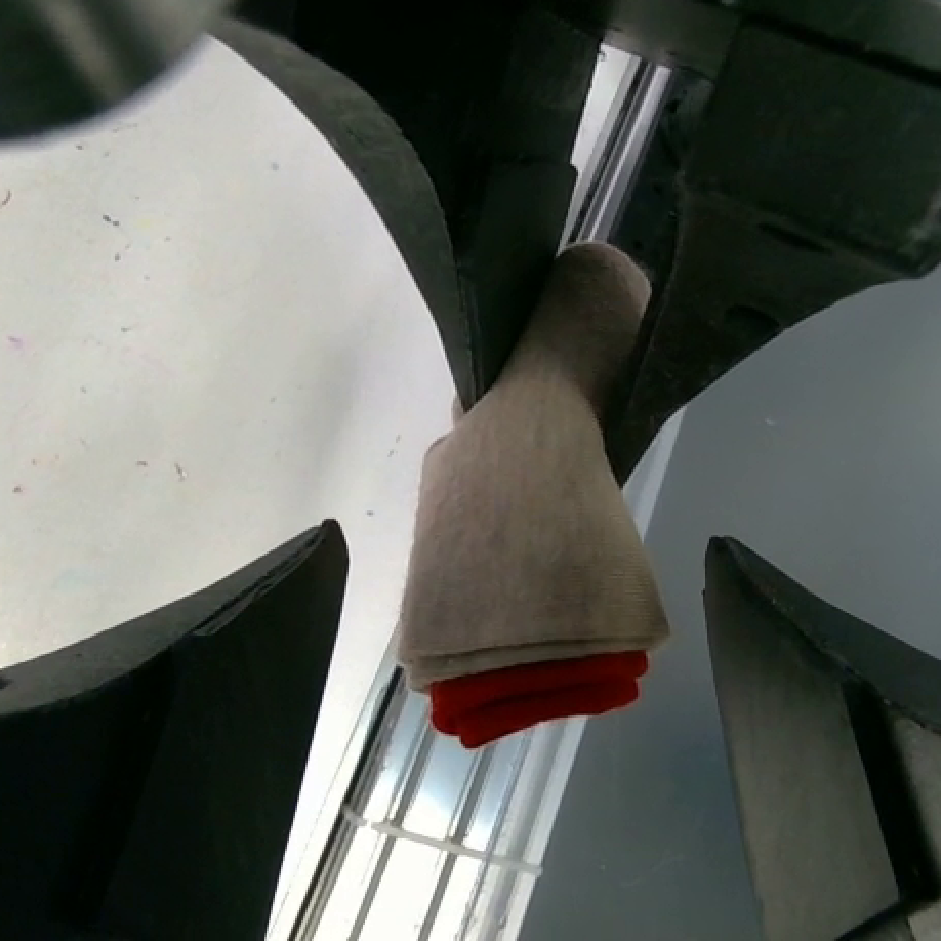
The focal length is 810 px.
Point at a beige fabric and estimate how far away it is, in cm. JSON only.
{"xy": [529, 570], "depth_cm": 12.8}
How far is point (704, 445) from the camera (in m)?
0.45
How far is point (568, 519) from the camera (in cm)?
13.1
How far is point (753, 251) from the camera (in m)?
0.07
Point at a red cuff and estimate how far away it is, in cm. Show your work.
Location: (484, 706)
Edge pixels: (431, 719), (638, 678)
Size in pixels = √((638 - 431)² + (719 - 678)²) = 211 px
Physical size ≈ 3.4 cm
Distance from the camera = focal length × physical size / size in pixels = 810 × 3.4 / 211 = 13.1 cm
